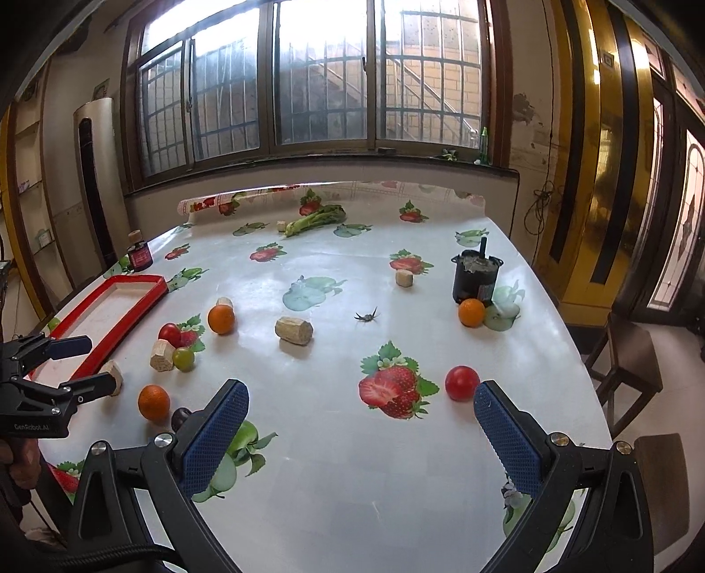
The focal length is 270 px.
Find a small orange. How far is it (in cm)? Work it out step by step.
Location: (471, 311)
Endpoints: (471, 298), (471, 327)
Size in pixels = 327 − 298 = 29 px
Physical size ≈ 3.5 cm
Distance = focal length × physical size ÷ size in pixels = 270 × 3.5 ÷ 29 = 32.6 cm
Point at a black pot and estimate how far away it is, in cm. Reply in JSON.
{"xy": [476, 283], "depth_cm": 32.3}
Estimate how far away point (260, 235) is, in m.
0.591
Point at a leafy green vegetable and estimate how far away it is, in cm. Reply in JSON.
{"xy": [329, 213], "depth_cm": 61.1}
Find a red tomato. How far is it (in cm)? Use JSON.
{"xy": [461, 381], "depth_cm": 22.0}
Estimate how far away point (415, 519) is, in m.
0.142
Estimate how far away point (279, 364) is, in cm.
27.0
